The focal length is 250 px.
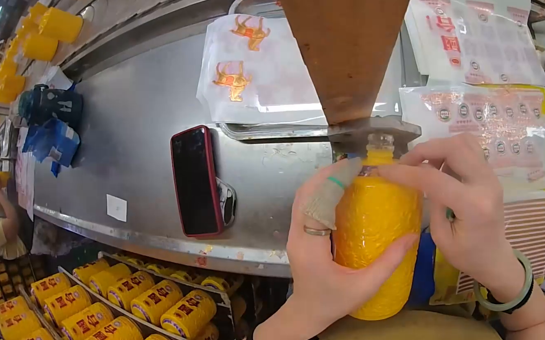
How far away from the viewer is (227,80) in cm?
36.6

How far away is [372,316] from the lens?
0.211 m

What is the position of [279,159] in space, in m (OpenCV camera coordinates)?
(0.011, -0.015, 0.362)

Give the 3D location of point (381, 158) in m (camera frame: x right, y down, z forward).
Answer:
(0.100, -0.011, 0.218)

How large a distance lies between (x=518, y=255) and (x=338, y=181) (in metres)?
0.224

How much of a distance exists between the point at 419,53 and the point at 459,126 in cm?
11.8

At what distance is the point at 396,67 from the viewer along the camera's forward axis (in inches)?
12.18

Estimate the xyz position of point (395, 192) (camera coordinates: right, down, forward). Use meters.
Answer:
(0.098, 0.018, 0.184)

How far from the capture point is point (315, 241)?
183mm

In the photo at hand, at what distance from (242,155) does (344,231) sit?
8.53 inches

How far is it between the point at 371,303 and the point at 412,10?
0.395 m

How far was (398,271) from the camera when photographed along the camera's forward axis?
20.1 centimetres

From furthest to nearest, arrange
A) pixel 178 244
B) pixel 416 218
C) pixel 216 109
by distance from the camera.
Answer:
pixel 178 244 → pixel 216 109 → pixel 416 218

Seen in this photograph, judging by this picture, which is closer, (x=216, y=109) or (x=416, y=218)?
(x=416, y=218)

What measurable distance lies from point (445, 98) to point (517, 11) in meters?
0.279

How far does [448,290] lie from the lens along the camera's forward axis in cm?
27.8

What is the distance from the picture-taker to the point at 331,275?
0.186 metres

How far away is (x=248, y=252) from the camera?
0.374 meters

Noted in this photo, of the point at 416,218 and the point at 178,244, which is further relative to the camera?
the point at 178,244

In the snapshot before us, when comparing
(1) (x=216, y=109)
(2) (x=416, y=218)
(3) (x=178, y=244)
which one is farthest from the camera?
(3) (x=178, y=244)

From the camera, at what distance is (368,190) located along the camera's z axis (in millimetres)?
192

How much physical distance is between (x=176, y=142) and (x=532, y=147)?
582 millimetres
